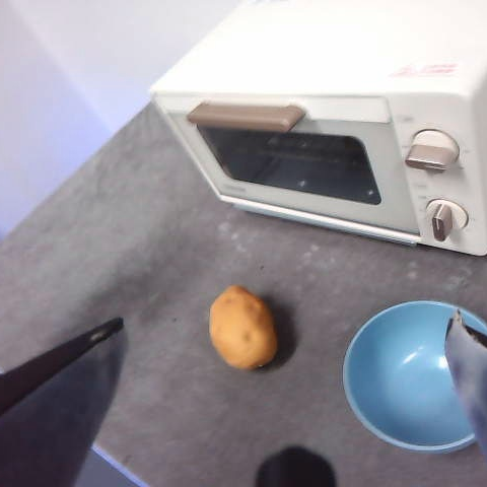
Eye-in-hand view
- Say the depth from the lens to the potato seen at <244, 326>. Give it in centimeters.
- 43.4 centimeters
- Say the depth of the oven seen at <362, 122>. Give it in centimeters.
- 37.4 centimeters
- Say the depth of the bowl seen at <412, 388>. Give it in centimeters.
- 38.9 centimeters
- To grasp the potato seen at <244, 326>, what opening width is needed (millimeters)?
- 67 millimeters
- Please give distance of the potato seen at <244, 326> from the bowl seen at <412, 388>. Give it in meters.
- 0.160 meters
